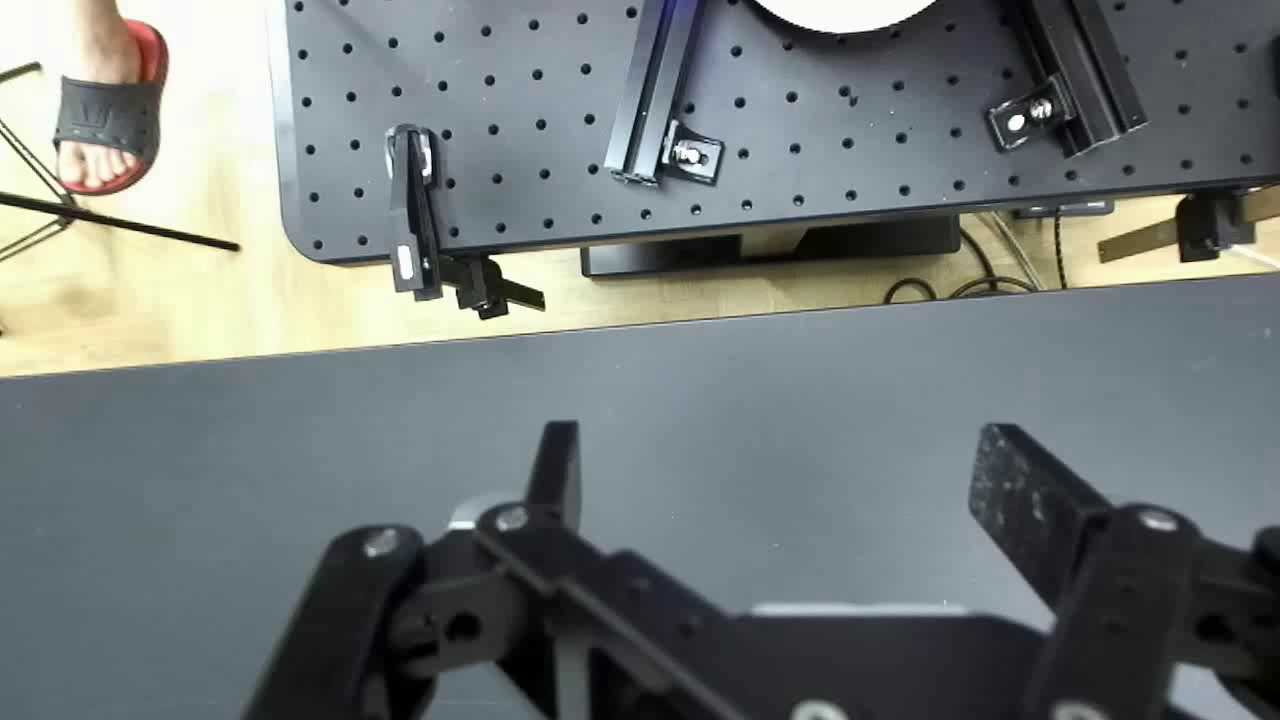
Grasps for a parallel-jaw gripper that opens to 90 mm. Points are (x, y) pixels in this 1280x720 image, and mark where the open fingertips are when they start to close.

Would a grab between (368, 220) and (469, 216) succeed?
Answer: Yes

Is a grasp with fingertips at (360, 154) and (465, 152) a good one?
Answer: Yes

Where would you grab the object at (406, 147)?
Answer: [[385, 210], [448, 206]]

